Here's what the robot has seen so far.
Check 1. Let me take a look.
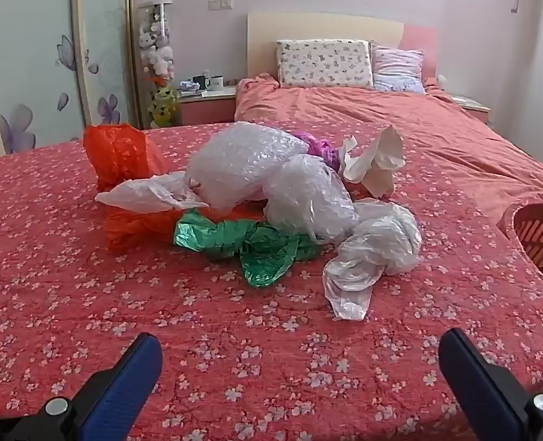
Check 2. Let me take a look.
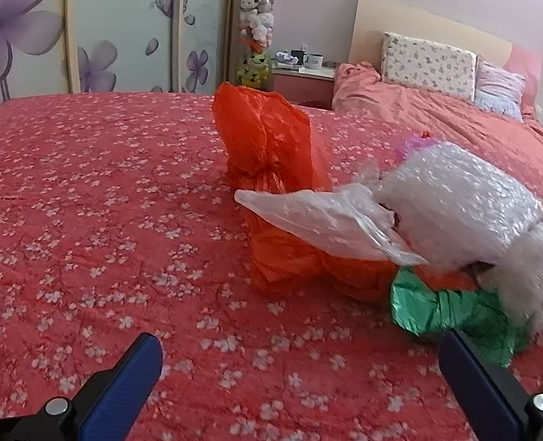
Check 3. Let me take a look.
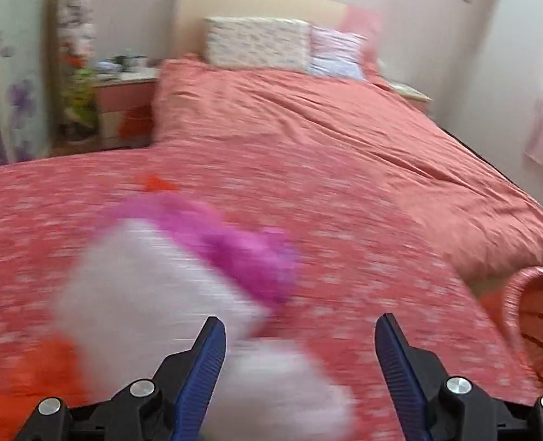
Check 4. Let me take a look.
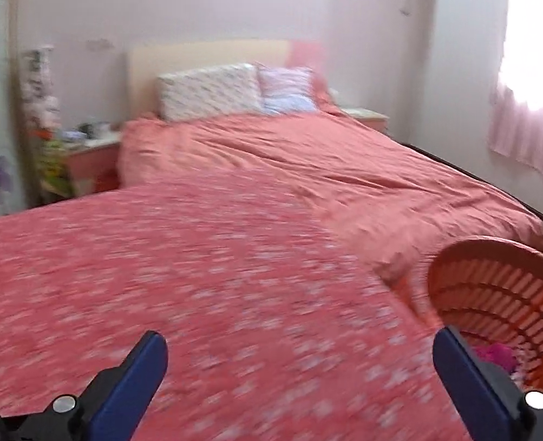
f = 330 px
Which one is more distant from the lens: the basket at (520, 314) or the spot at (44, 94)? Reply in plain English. The spot at (44, 94) is further.
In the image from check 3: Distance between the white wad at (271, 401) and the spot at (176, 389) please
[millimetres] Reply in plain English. The distance is about 78 mm.
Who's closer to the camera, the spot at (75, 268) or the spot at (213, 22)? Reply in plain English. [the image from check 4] The spot at (75, 268).
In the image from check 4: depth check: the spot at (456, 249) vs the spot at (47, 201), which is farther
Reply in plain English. That's the spot at (47, 201).
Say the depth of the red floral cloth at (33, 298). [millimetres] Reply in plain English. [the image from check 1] Maybe 252 mm.
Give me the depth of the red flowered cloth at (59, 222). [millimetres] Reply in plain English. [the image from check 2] I'd estimate 260 mm.
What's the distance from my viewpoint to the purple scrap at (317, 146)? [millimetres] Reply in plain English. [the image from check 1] 363 mm.
